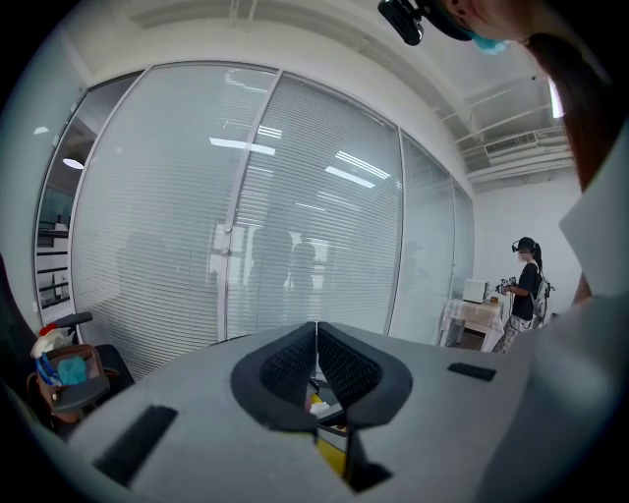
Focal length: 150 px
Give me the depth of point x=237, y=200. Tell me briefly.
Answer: The distance between the lens and point x=237, y=200 is 621 mm.
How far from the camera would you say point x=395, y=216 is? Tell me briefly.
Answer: The range from the camera to point x=395, y=216 is 1002 mm.
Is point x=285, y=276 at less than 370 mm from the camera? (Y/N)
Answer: N.
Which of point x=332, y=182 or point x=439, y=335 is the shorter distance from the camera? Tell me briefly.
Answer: Between point x=332, y=182 and point x=439, y=335, the one more in the foreground is point x=332, y=182.
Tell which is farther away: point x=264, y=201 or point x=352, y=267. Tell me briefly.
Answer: In this photo, of point x=264, y=201 and point x=352, y=267, the more distant one is point x=352, y=267.
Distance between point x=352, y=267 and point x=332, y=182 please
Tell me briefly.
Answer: The distance from point x=352, y=267 to point x=332, y=182 is 515 mm.
